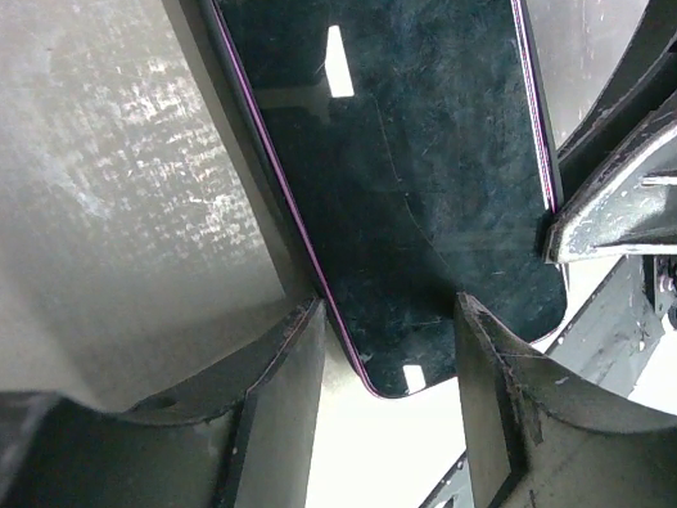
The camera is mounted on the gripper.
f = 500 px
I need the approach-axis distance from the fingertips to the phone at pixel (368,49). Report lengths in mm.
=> 34 mm
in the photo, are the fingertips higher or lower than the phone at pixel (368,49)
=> lower
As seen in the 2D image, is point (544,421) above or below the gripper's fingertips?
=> below
